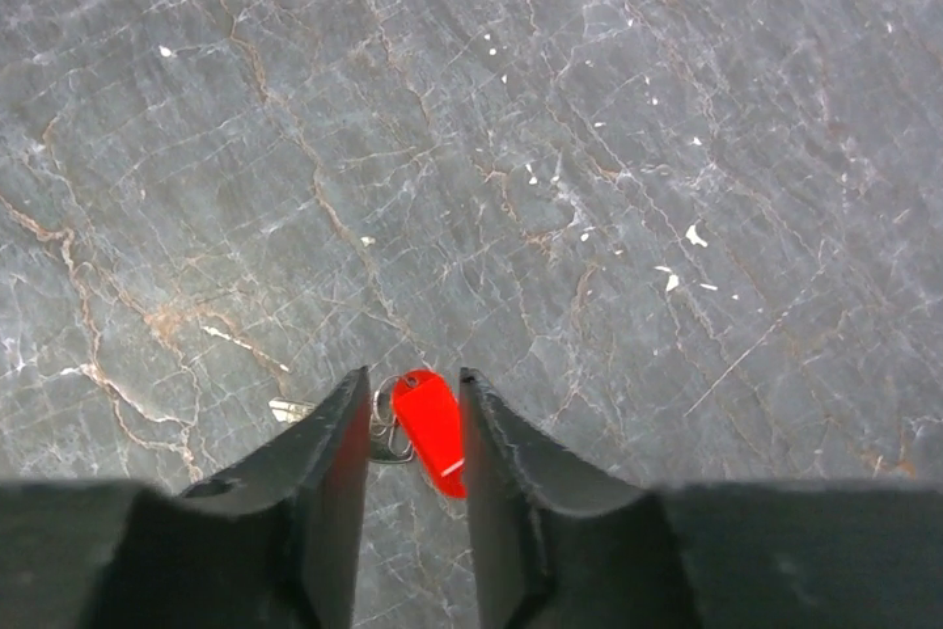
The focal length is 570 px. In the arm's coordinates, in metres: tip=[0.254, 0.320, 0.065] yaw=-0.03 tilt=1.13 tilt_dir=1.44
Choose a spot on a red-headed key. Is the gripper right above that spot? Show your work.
Red-headed key: at (425, 405)
Spot straight below the gripper: (384, 398)
Offset right in the image ~ 0.014 m
Offset up in the image ~ -0.003 m
Image right, in the arm's axes = (cos(yaw), sin(yaw)) = (cos(-0.03), sin(-0.03)) = (1.000, -0.030)
Image up, in the arm's axes = (-sin(yaw), cos(yaw)) = (0.030, 1.000)
Move = offset right * image right + offset up * image up = 0.014 * (1.000, -0.030) + (-0.003) * (0.030, 1.000) = (0.014, -0.003) m
Goal = tip + move = (0.254, 0.320) + (0.014, -0.003) = (0.268, 0.317) m
Length of the move = sqrt(0.014**2 + (-0.003)**2) = 0.014 m
Lined up (within 0.02 m)? 0.014 < 0.02, so yes
